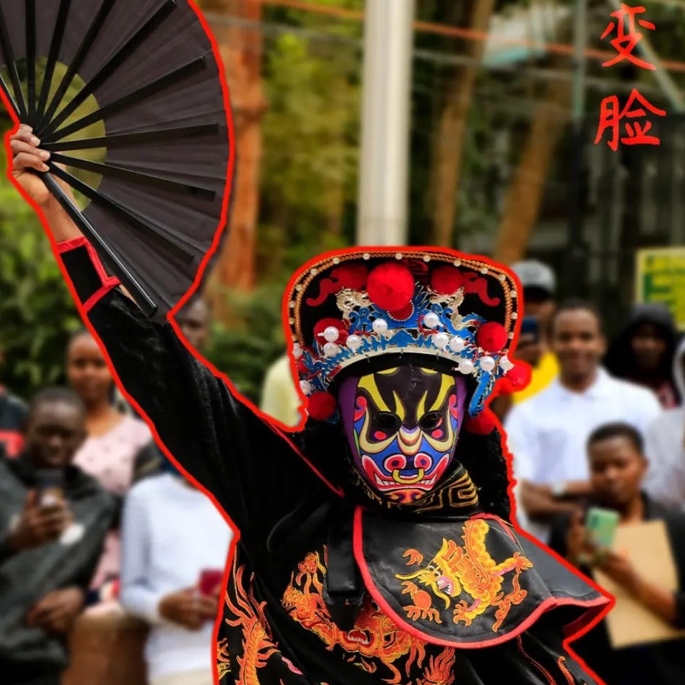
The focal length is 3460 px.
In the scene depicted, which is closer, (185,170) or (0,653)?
(185,170)

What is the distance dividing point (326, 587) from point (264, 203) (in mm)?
19025

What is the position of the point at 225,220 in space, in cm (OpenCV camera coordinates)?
(-25, -26, 738)

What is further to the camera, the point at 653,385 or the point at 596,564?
the point at 653,385

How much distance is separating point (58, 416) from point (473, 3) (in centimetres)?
1043

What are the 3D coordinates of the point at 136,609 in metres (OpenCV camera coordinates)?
(-0.75, 0.97, 12.56)

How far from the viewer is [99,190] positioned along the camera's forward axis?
7164 mm

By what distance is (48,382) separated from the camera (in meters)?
23.5

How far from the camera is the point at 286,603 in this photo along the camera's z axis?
756 cm

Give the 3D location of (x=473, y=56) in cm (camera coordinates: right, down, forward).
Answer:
(92, -200, 2427)

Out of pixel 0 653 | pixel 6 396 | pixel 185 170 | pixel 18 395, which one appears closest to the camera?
pixel 185 170

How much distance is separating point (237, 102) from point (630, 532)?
11.8 metres

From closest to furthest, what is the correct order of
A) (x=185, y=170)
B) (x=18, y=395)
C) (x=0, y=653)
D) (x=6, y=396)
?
(x=185, y=170) < (x=0, y=653) < (x=6, y=396) < (x=18, y=395)

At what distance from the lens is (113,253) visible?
7.17m

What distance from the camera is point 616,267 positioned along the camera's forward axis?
786 inches

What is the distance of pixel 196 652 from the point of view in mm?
12500

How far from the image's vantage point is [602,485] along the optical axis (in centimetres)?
1263

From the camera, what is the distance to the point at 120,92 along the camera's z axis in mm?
7078

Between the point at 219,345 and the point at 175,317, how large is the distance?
416 inches

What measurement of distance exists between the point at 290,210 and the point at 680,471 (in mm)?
13314

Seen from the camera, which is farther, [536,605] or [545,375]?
[545,375]

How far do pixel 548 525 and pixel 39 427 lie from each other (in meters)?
1.93

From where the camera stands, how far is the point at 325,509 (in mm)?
7691
